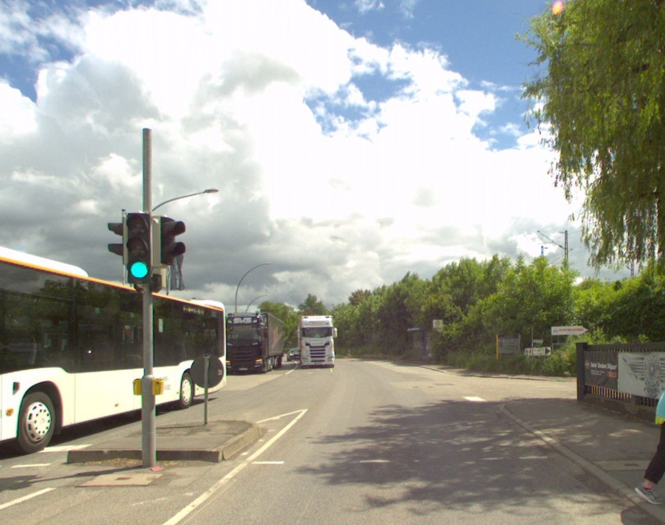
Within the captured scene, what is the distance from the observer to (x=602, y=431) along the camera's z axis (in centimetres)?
780

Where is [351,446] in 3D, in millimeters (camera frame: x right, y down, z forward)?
(318, 2702, 7810)

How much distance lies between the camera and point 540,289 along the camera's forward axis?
30.4 m

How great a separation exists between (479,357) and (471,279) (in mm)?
12129

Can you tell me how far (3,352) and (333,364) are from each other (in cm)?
3356

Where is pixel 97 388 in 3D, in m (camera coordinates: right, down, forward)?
(-4.17, 2.29, 10.13)

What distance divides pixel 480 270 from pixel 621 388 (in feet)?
112

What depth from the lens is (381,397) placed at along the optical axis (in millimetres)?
15631

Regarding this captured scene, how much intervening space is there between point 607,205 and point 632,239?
4.24 m

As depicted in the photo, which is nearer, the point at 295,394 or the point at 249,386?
the point at 295,394

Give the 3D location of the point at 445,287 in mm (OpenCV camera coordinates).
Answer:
(9447, 2099, 43644)

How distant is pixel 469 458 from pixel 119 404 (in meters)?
7.27

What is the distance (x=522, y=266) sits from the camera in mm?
30869

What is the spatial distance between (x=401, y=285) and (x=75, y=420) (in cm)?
5020

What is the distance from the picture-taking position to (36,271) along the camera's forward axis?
8.91 metres

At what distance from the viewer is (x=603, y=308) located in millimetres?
31166

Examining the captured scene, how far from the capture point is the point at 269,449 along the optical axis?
25.9ft

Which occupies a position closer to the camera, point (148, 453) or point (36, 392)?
point (148, 453)

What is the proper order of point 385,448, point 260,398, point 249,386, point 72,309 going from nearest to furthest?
point 385,448 → point 72,309 → point 260,398 → point 249,386

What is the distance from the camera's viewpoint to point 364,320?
74622mm

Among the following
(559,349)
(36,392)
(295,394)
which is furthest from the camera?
(559,349)

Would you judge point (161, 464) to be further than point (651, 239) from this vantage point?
No

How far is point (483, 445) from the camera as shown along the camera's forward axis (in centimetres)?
751
